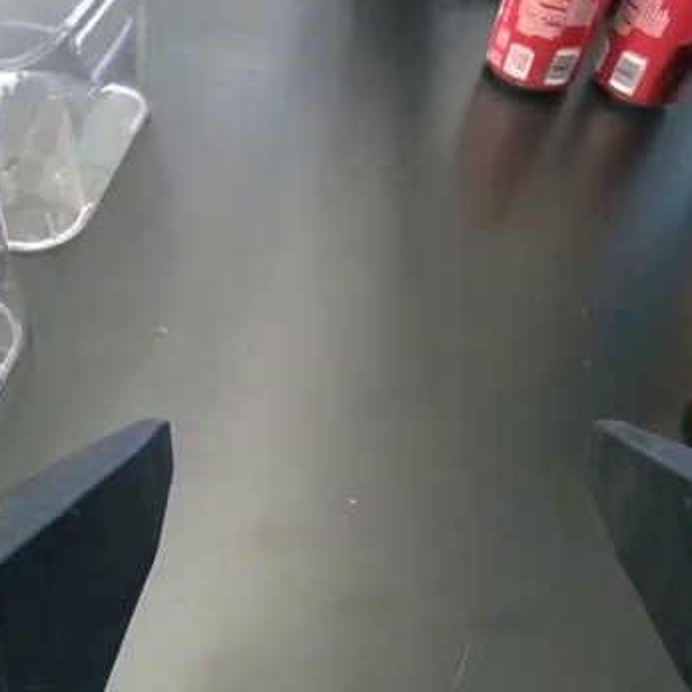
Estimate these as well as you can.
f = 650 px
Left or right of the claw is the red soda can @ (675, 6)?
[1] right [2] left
1
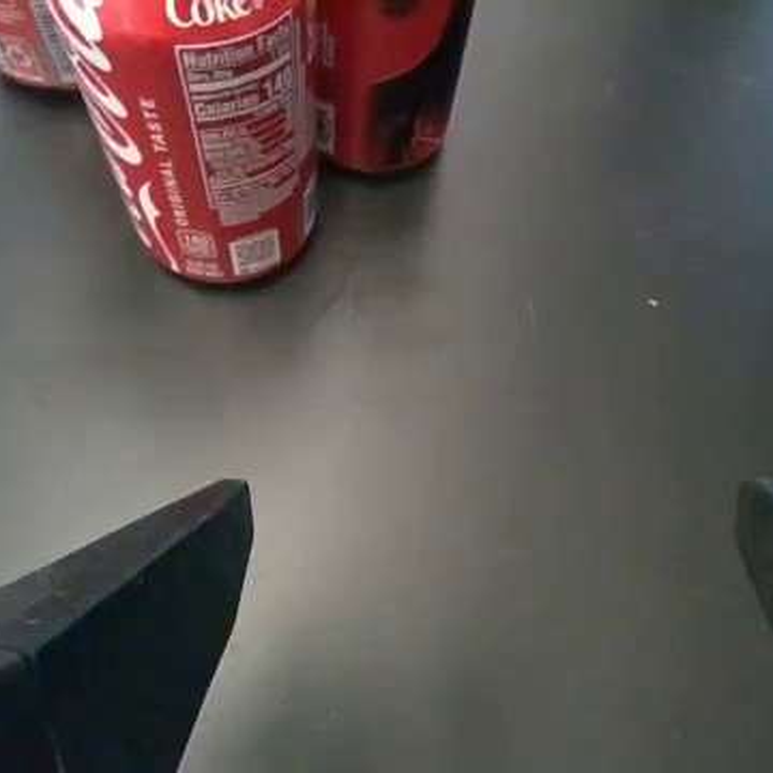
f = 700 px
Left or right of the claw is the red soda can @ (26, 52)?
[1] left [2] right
1
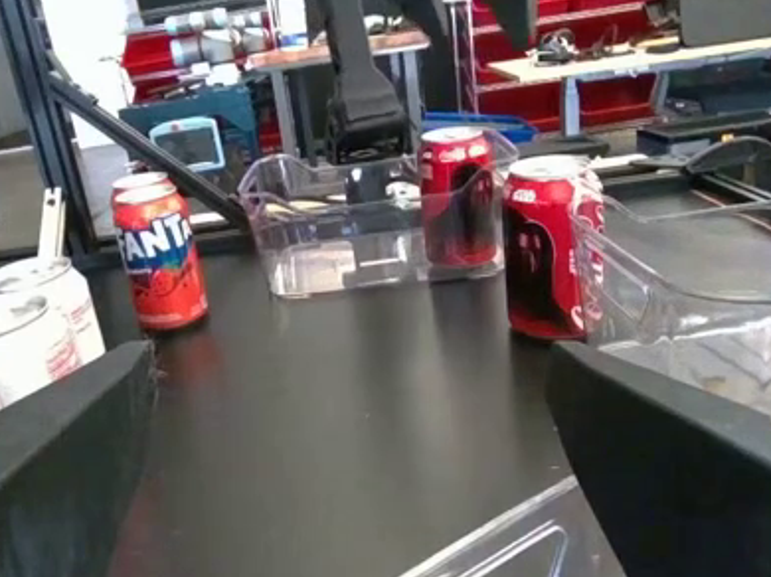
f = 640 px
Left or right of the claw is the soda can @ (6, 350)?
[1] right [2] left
2
